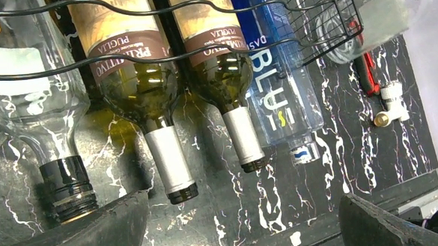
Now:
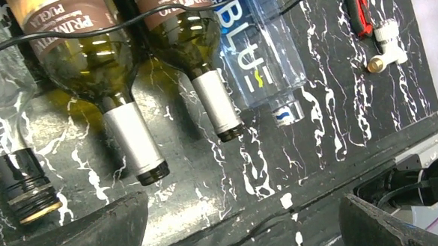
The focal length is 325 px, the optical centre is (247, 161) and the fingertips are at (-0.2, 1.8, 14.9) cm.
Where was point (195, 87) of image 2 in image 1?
[225, 120]
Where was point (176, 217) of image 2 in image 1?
[193, 242]
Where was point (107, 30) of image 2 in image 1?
[163, 60]
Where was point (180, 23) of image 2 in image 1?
[219, 63]
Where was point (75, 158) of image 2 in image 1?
[109, 175]
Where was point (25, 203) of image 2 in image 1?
[70, 205]
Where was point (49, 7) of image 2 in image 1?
[116, 38]
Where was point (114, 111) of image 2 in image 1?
[155, 132]
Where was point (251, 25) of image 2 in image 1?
[276, 71]
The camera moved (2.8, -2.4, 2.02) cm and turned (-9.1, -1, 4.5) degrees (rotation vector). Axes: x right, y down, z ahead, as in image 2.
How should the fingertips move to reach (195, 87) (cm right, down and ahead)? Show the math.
Same point in image 1: (225, 120)
Lens distortion: small
Corrected for the turn = (225, 120) rotated by (9.1, 1, -4.5) degrees = (225, 68)
Disparity in x = 225 - 195 = 30 px
Pixels from centre = 225 - 247 = -22 px
Depth = (focal length * move right - pixels from centre * move ahead) / disparity = (325 * 2.8 - (-22) * 2.02) / 30 = (910 - (-44.44)) / 30 = 954.44 / 30 = 31.8 cm
Right of the camera = (x - centre x) * depth / focal length = (195 - 247) * 31.8 / 325 = -5.1 cm
Down from the camera = (y - centre y) * depth / focal length = (87 - 161) * 31.8 / 325 = -7.2 cm
From the fingertips = (right, down, depth) - fingertips = (-5.1, -7.2, 31.8) - (-0.2, 1.8, 14.9) = (-4.9, -9.0, 16.9) cm
Between the fingers? no
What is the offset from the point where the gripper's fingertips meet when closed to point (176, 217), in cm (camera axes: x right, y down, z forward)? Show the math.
Same point in image 1: (193, 242)
Lens distortion: small
Corrected for the turn = (193, 242) rotated by (9.1, 1, -4.5) degrees = (205, 192)
Disparity in x = 205 - 176 = 29 px
Pixels from centre = 205 - 247 = -42 px
Depth = (focal length * move right - pixels from centre * move ahead) / disparity = (325 * 2.8 - (-42) * 2.02) / 29 = (910 - (-84.84)) / 29 = 994.84 / 29 = 34.3 cm
Right of the camera = (x - centre x) * depth / focal length = (176 - 247) * 34.3 / 325 = -7.5 cm
Down from the camera = (y - centre y) * depth / focal length = (217 - 161) * 34.3 / 325 = 5.9 cm
From the fingertips = (right, down, depth) - fingertips = (-7.5, 5.9, 34.3) - (-0.2, 1.8, 14.9) = (-7.3, 4.1, 19.4) cm
Between the fingers? no
